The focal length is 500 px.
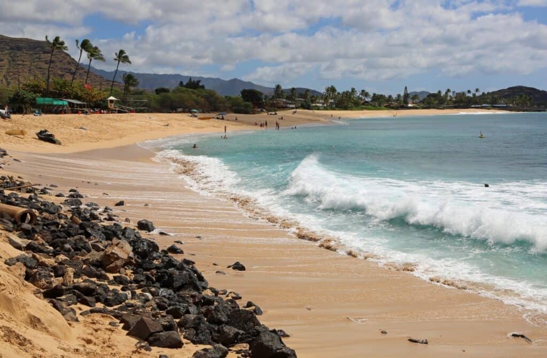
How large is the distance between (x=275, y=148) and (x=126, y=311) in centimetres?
4008

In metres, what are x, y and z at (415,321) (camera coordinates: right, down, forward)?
(2.29, 2.29, 7.97)

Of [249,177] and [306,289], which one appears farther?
[249,177]

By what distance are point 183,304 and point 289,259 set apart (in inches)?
175

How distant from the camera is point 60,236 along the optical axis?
9648 millimetres

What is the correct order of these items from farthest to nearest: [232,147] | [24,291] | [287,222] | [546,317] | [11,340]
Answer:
[232,147], [287,222], [546,317], [24,291], [11,340]

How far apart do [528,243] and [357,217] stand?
5143 mm

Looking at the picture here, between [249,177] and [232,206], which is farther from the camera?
[249,177]

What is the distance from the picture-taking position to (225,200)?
63.7ft

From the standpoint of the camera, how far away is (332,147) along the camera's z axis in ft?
159

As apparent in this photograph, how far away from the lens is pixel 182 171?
1120 inches

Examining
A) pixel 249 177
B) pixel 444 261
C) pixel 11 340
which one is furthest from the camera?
pixel 249 177

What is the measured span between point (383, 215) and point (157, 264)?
8.56 meters

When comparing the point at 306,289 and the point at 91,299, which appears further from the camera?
the point at 306,289

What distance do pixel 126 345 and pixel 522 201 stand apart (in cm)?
1613

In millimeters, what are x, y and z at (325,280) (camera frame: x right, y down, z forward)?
(1029, 2021, 9898)

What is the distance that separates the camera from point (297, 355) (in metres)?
6.34

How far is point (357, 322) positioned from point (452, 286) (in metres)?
2.79

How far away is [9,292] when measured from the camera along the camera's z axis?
209 inches

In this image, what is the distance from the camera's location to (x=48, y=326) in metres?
5.29

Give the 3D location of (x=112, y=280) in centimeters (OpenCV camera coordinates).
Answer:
(-259, 164, 800)

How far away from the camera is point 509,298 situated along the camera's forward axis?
8914mm

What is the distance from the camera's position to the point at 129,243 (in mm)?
10078
